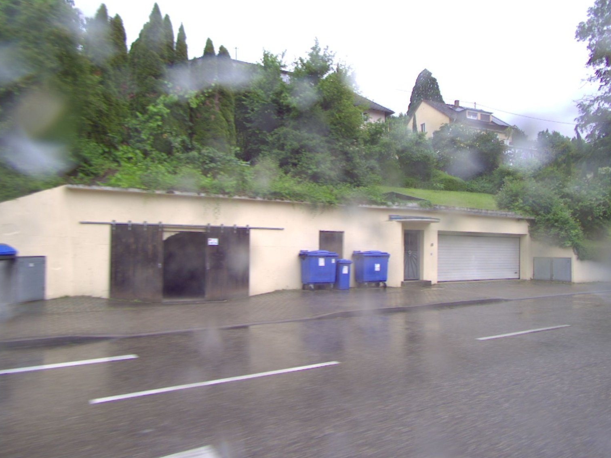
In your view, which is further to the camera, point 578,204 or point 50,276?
point 578,204

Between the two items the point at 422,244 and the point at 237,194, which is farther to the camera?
the point at 422,244

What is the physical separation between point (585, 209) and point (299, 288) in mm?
18155

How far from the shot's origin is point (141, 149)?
14.2 meters

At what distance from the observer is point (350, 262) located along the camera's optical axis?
15.3m

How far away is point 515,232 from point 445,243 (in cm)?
473

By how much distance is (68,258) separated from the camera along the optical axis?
1080cm

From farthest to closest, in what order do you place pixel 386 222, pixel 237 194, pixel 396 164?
pixel 396 164 → pixel 386 222 → pixel 237 194

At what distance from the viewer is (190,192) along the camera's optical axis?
40.6 ft

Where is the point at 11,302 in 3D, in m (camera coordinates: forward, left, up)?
(8.63, 6.72, -1.61)

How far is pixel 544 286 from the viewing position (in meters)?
17.3

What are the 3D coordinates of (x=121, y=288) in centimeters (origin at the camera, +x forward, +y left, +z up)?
(1134, 542, -168)

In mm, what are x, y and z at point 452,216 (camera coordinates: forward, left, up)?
(17920, -6394, 507)

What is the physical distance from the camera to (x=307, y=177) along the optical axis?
54.2ft

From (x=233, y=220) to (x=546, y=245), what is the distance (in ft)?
52.4

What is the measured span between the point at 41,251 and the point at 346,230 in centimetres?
998

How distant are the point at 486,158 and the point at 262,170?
1275 inches

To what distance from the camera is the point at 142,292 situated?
1162 cm

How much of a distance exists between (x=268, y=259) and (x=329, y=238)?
2633mm

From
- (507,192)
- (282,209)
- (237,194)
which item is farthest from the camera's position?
(507,192)

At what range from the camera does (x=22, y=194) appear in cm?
953

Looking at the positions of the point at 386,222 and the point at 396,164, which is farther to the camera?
the point at 396,164

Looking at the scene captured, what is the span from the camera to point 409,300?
11803 mm
